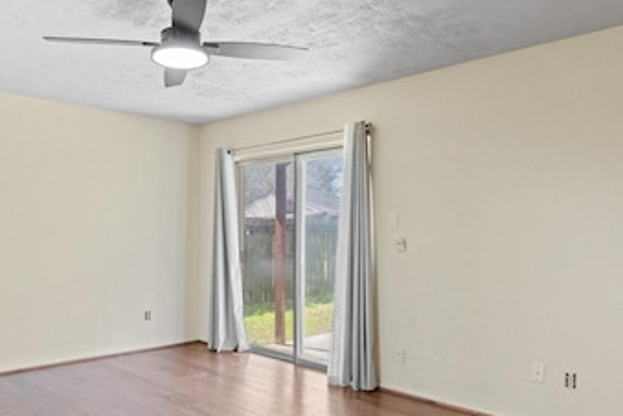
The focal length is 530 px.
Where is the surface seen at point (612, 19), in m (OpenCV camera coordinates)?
(1.73, -1.10, 3.48)

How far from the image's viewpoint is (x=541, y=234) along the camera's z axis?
390cm

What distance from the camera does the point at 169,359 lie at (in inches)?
208

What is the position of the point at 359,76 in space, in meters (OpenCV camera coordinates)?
(0.35, -1.07, 4.48)

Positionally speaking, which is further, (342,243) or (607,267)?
(342,243)

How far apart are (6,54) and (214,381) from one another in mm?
3122

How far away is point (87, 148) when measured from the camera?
5166 millimetres

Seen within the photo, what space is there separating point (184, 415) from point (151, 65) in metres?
2.59

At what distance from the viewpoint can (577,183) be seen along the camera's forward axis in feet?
12.3

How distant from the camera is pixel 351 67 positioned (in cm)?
421

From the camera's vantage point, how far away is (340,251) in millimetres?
4804

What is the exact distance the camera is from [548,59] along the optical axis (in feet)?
12.7

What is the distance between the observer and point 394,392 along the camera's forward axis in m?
4.52

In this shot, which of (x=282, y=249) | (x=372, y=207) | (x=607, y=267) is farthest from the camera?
(x=282, y=249)

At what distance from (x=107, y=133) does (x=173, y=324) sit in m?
2.29

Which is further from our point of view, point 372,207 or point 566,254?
point 372,207

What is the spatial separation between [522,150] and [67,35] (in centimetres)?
317

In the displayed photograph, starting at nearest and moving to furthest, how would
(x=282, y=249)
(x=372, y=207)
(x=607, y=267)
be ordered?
(x=607, y=267)
(x=372, y=207)
(x=282, y=249)

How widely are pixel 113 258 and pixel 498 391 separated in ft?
12.3

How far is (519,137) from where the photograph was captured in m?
4.01

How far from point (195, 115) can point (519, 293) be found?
11.7 ft

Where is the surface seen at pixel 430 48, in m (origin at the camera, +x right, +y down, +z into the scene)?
(0.79, -1.09, 3.89)

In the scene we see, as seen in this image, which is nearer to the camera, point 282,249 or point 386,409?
point 386,409
